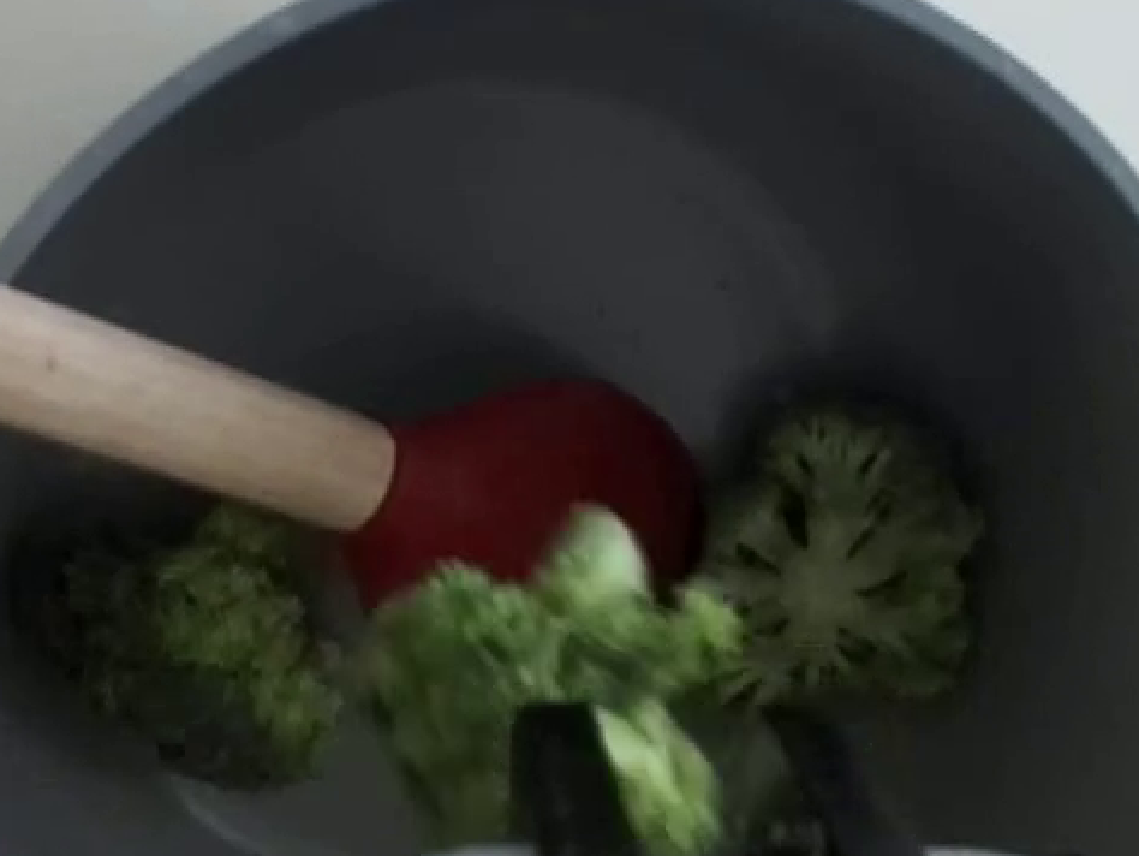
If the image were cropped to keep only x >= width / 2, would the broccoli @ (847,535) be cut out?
no
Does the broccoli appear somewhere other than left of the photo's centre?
yes
